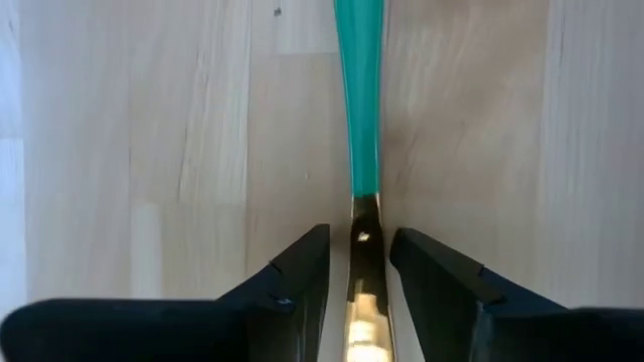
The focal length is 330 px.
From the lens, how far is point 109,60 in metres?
0.101

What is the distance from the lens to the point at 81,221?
0.105 m

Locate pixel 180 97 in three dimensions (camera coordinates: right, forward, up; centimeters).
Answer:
(-4.4, 9.8, 2.6)

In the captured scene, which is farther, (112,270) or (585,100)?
(112,270)

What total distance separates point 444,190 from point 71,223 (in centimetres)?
11.8

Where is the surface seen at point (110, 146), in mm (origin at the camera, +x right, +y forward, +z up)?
(-68, 102, 12)

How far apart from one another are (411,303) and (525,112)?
61 millimetres

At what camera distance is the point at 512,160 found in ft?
0.285

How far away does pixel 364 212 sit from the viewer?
0.089 metres

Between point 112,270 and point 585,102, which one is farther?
point 112,270

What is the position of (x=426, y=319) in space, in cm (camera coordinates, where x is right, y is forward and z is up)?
(2.5, 8.0, -3.3)

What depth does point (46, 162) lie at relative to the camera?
4.17 inches

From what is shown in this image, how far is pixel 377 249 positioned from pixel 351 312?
19 mm

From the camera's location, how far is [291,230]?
0.096 metres

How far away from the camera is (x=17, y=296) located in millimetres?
111

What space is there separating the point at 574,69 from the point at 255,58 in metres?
0.086

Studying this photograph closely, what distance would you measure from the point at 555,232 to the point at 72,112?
0.148 m

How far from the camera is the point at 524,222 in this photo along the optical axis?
0.287 ft

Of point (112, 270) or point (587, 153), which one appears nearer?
point (587, 153)

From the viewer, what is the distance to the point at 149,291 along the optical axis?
4.08 inches

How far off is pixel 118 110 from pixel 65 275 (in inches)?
2.29
